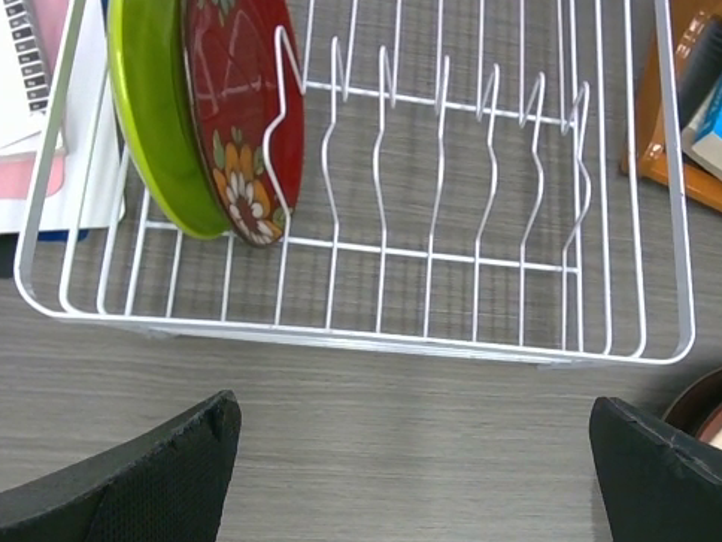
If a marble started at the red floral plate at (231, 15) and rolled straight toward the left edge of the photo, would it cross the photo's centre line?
no
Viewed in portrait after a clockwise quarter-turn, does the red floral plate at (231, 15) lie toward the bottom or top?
top
